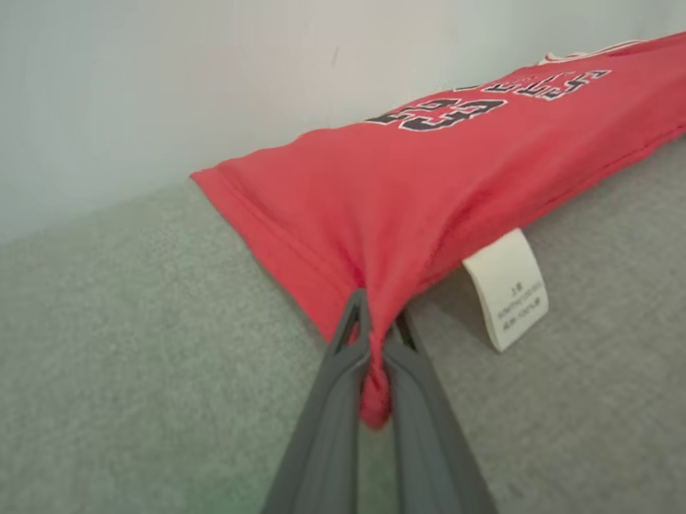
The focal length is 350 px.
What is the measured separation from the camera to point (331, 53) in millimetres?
380

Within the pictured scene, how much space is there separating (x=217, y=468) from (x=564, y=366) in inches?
4.31

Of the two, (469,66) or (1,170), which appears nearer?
(1,170)

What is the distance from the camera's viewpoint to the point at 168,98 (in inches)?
13.09

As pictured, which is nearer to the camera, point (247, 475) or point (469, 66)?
point (247, 475)

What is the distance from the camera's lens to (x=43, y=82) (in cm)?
28.3

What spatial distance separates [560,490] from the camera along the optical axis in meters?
0.083

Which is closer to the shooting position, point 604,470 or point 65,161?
point 604,470

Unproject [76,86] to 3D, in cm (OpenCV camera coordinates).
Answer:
(-22.5, -14.4, 29.6)

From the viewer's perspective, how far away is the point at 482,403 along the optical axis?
0.330ft

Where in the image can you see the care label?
[507, 289]

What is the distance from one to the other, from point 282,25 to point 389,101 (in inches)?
6.41

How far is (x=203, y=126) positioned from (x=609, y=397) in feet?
1.269

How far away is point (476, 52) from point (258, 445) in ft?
1.778

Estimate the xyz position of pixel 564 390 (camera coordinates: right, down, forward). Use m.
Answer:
(0.067, 0.040, 0.101)

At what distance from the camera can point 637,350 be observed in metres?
0.106

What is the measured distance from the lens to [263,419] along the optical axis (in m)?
0.111

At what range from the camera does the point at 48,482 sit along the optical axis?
107 mm
